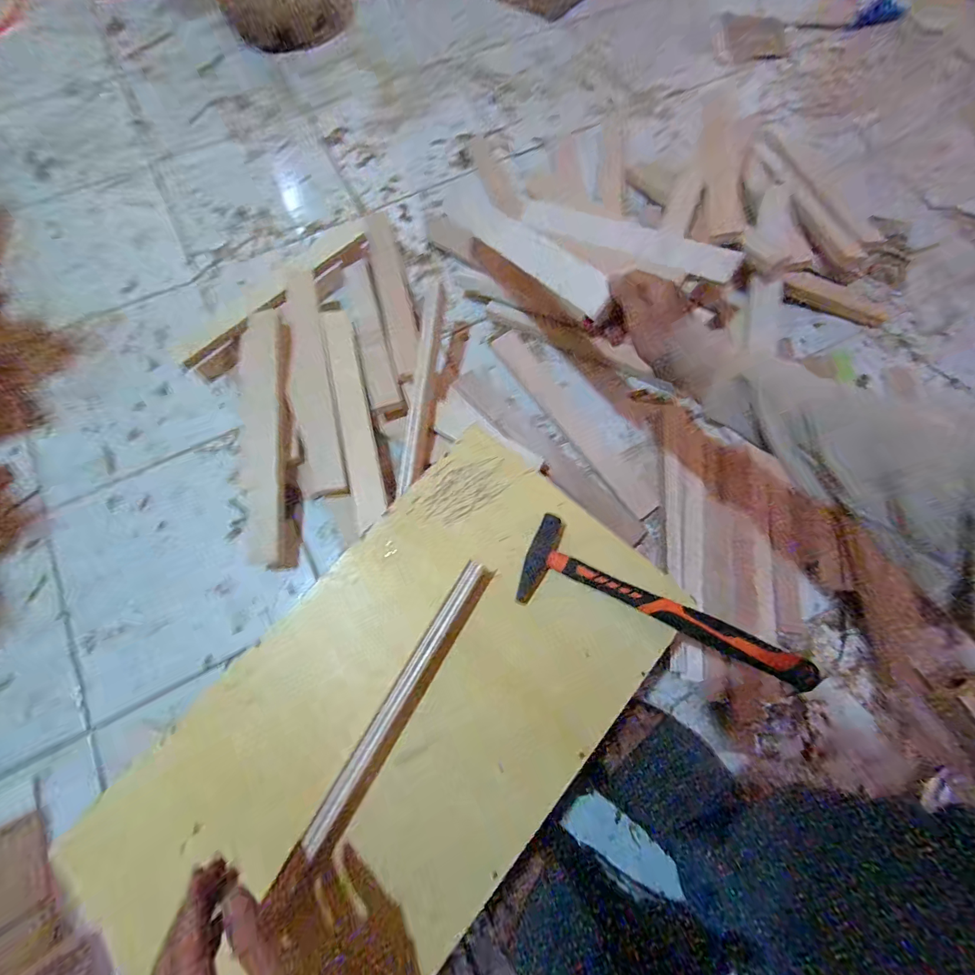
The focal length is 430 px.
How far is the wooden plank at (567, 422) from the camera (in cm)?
62.8
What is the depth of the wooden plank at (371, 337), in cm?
63.4
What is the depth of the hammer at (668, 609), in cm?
41.5
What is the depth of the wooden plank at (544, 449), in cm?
61.3
